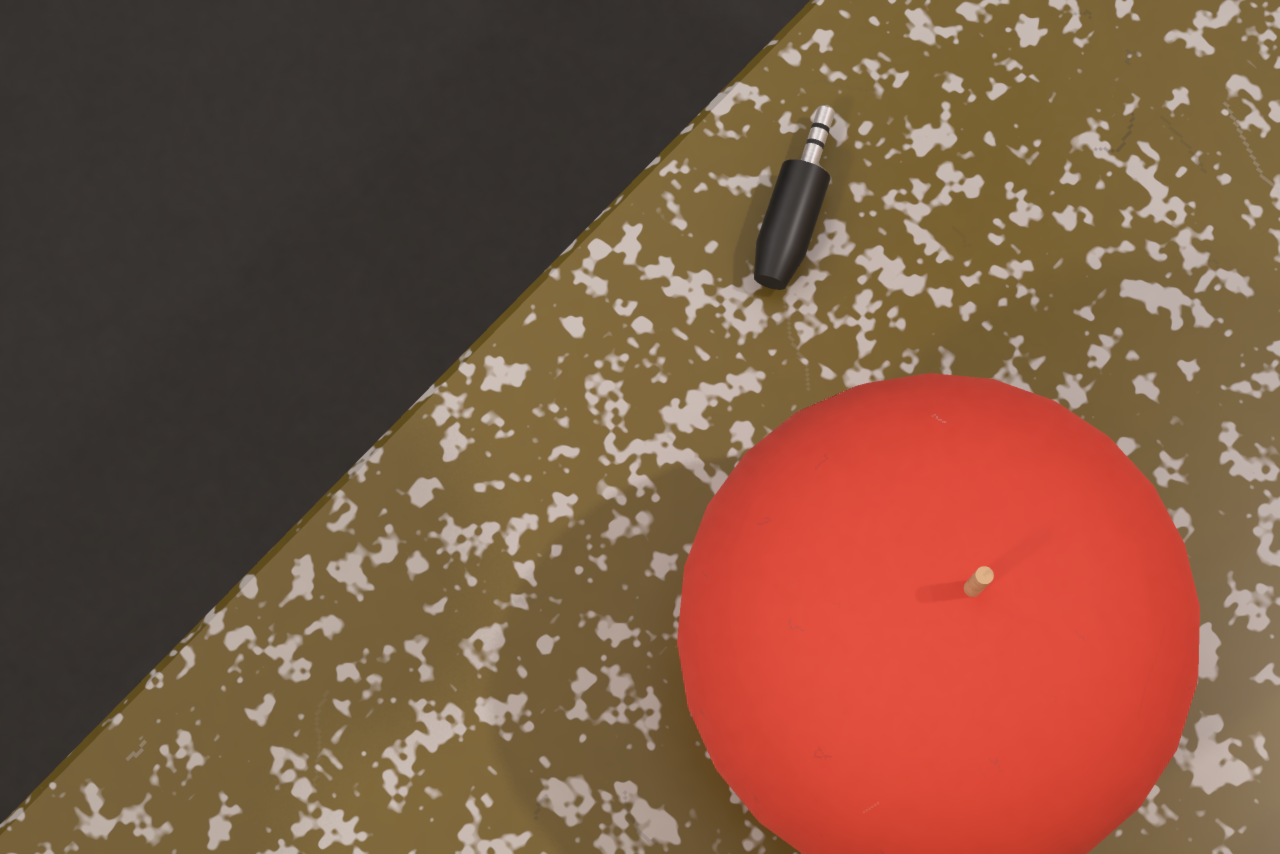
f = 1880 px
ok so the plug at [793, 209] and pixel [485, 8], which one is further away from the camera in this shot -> pixel [485, 8]
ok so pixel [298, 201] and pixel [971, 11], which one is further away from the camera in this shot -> pixel [298, 201]
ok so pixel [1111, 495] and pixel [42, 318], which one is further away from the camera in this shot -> pixel [42, 318]
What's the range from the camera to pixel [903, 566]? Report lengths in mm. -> approx. 270 mm
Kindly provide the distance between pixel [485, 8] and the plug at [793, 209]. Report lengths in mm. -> approx. 1068 mm
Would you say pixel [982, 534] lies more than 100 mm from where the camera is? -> yes
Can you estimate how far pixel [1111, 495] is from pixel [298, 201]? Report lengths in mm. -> approx. 1120 mm
